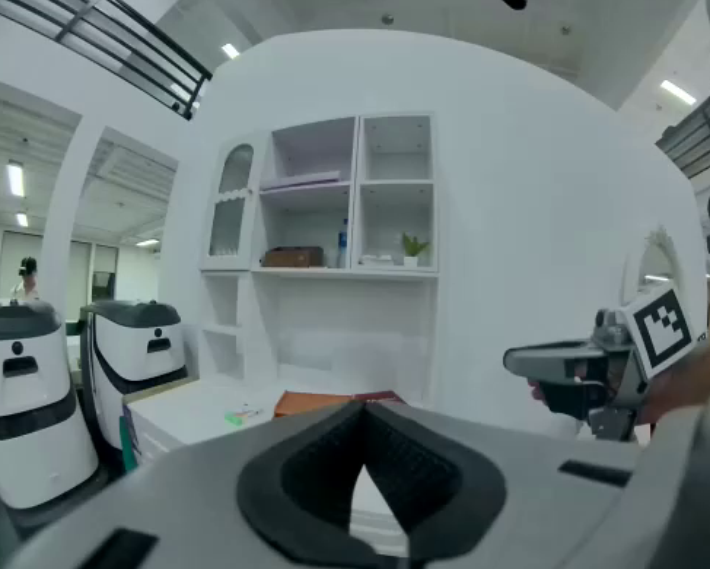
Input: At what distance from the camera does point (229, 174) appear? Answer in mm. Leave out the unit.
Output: 921
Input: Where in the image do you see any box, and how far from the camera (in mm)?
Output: (317, 400), 686 mm
